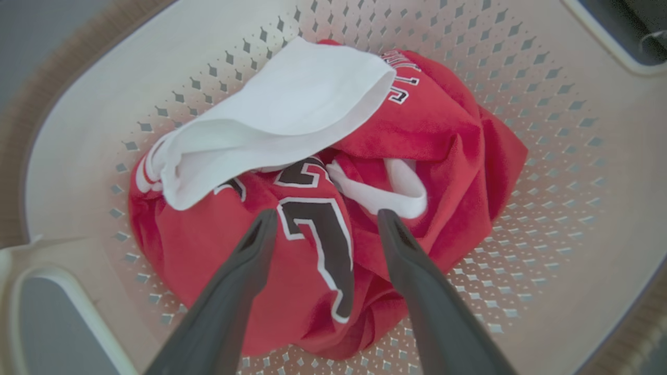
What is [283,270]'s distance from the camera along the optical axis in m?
0.110

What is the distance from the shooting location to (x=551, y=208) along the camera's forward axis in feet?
0.551

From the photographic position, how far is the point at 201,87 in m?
0.150

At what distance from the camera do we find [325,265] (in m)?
0.113

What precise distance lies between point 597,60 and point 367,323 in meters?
0.216

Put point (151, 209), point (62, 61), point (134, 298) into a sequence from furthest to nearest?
1. point (151, 209)
2. point (134, 298)
3. point (62, 61)

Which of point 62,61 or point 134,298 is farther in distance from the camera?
point 134,298

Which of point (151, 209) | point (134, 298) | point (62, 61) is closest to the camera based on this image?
point (62, 61)

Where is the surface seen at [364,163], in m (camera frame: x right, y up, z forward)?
(0.019, 0.012, 0.160)

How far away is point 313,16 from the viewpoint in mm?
162

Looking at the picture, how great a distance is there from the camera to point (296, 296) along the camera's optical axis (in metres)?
0.108

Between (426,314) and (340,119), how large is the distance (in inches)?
3.79

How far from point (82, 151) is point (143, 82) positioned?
0.044 m

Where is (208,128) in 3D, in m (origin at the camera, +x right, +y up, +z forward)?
(-0.057, 0.024, 0.114)

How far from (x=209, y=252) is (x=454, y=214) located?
13.2 centimetres

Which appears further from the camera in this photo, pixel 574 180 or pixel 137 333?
pixel 574 180

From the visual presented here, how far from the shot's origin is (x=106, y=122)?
120mm

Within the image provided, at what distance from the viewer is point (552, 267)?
13.9 centimetres

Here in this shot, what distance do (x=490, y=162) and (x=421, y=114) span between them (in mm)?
72

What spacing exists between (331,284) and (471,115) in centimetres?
12.6

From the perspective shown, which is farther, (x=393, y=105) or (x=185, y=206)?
(x=393, y=105)

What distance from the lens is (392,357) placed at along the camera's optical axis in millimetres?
163

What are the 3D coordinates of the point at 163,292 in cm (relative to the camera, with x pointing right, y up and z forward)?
(-9.4, -6.1, 13.7)
